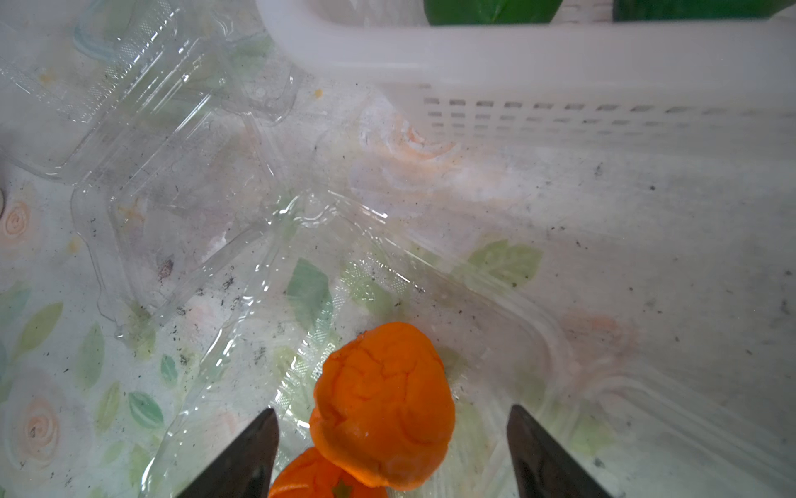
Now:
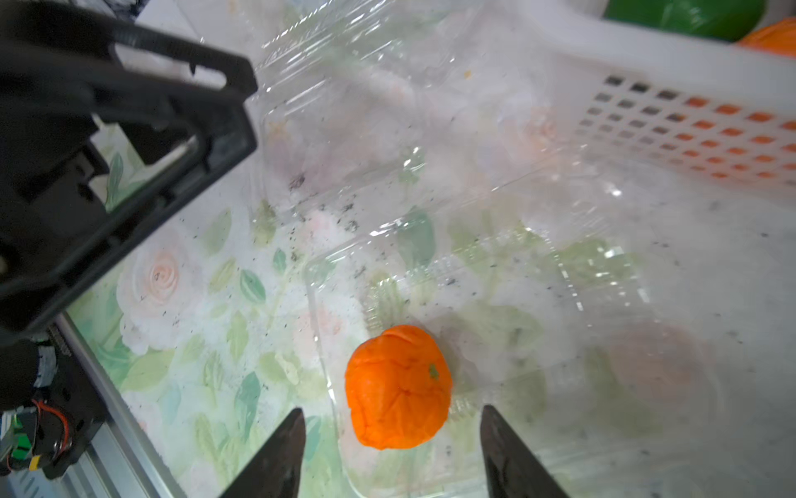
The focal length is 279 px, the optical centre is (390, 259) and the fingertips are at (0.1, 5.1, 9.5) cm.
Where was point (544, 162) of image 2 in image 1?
[421, 170]
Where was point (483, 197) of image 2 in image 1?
[367, 228]
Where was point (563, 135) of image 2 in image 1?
[430, 138]
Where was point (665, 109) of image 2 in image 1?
[496, 100]
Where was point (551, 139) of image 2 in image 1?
[421, 143]
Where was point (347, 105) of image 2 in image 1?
[200, 164]
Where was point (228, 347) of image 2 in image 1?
[135, 492]
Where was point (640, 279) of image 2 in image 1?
[547, 273]
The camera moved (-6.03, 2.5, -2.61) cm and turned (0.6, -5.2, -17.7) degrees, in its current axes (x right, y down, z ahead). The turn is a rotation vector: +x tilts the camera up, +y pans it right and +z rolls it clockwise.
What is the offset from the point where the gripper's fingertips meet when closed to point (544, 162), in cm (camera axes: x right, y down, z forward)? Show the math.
In image 1: (421, 170)
Lens distortion: small
With the camera's turn undone = (421, 170) rotated by (-0.6, 5.2, 17.7) degrees = (472, 189)
Parallax in x = 472 - 544 = -72 px
Pixels from centre = 472 - 390 = 82 px
Depth = (focal length · move right - pixels from centre · move ahead) / parallax = (279 · (-6.03) - 82 · (-2.61)) / (-72) = (-1682.37 - (-214.02)) / (-72) = -1468.35 / (-72) = 20.4 cm
Right of the camera ≈ 11.3 cm
Down from the camera ≈ -6.6 cm
From the fingertips = (right, down, depth) - fingertips = (11.3, -6.6, 20.4) - (0.1, 5.1, 9.5) = (11.2, -11.7, 10.9) cm
Is that point where the fingertips would close? no
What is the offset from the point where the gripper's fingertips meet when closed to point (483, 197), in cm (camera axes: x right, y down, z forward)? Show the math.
In image 1: (367, 228)
Lens distortion: small
With the camera's turn undone = (367, 228) rotated by (-0.6, 5.2, 17.7) degrees = (402, 229)
Parallax in x = 402 - 483 = -81 px
Pixels from centre = 402 - 390 = 12 px
Depth = (focal length · move right - pixels from centre · move ahead) / parallax = (279 · (-6.03) - 12 · (-2.61)) / (-81) = (-1682.37 - (-31.32)) / (-81) = -1651.05 / (-81) = 20.4 cm
Right of the camera ≈ 6.8 cm
Down from the camera ≈ -4.2 cm
From the fingertips = (right, down, depth) - fingertips = (6.8, -4.2, 20.4) - (0.1, 5.1, 9.5) = (6.7, -9.3, 10.9) cm
Is that point where the fingertips would close? no
